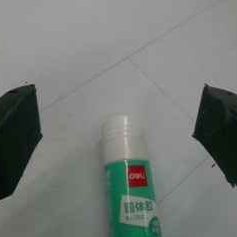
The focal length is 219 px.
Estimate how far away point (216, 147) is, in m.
0.092
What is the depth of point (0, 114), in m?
0.076
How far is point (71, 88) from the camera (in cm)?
15.6
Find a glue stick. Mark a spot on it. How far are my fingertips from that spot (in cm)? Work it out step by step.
Where the fingertips would meet: at (113, 110), depth ≈ 10.8 cm
Glue stick: at (130, 184), depth ≈ 10.4 cm
Ahead = object depth - fingertip depth = 10.4 - 10.8 = -0.4 cm
Right of the fingertips ≈ 0.8 cm
Down from the fingertips ≈ 3.5 cm
Straight-line distance = sqrt(ahead^2 + right^2 + down^2) = sqrt((-0.4)^2 + 0.8^2 + 3.5^2) = 3.6 cm
